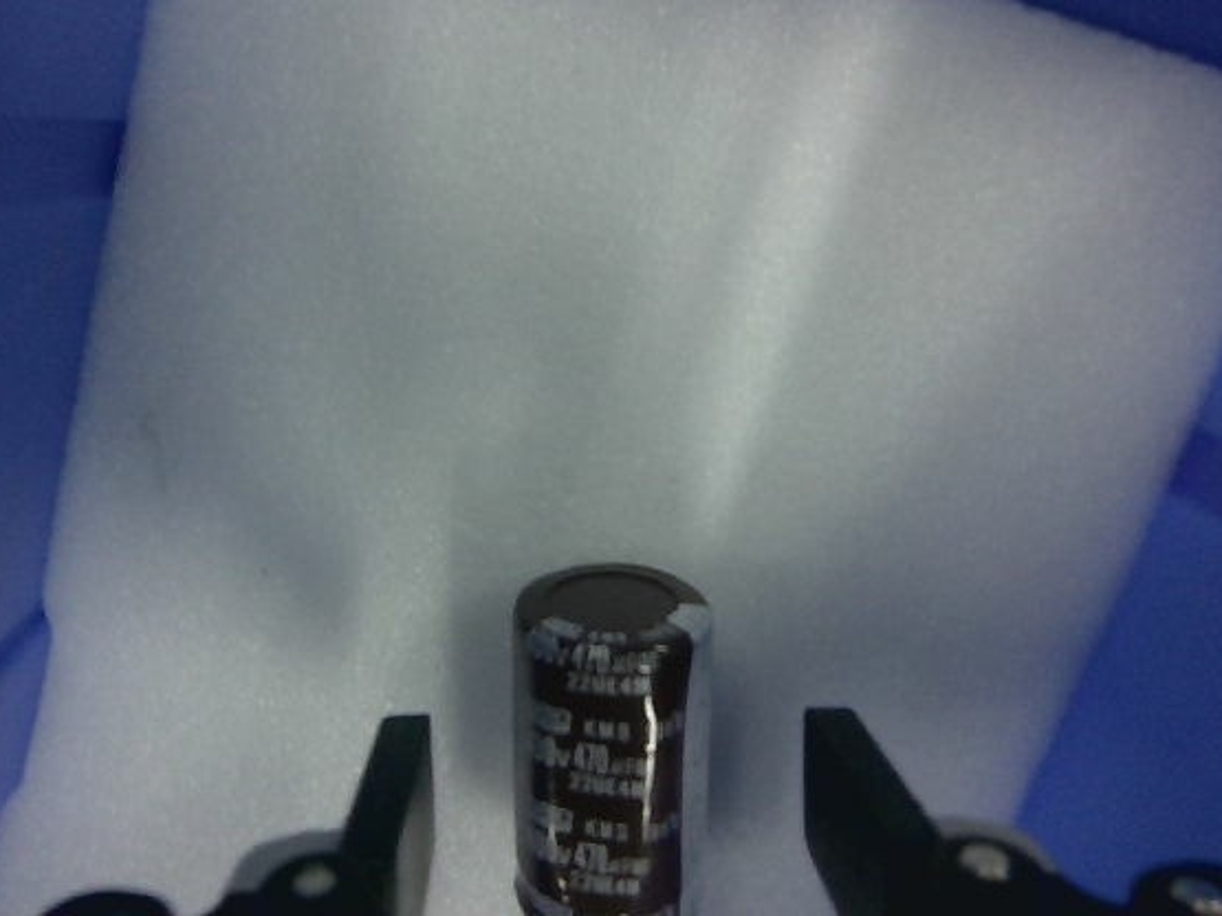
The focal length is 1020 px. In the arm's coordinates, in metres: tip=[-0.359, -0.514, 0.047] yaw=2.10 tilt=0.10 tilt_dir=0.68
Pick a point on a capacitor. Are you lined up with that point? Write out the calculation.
Capacitor: pixel (611, 635)
Going straight down, the gripper lands at: (617, 763)
Error right in the picture ≈ 0.000 m
Error up in the picture ≈ 0.020 m
Picture right, in the arm's axes = (cos(yaw), sin(yaw)) = (cos(2.10), sin(2.10)) = (-0.505, 0.863)
Picture up, in the arm's axes = (-sin(yaw), cos(yaw)) = (-0.863, -0.505)
Move = error right × picture right + error up × picture up = 0.000 × (-0.505, 0.863) + 0.020 × (-0.863, -0.505) = (-0.017, -0.010) m
New position = tip + move = (-0.359, -0.514) + (-0.017, -0.010) = (-0.376, -0.524) m
Length of the move = √((-0.017)² + (-0.010)²) = 0.01972 m
Lined up (within 0.02 m)? 0.01972 < 0.02, so yes
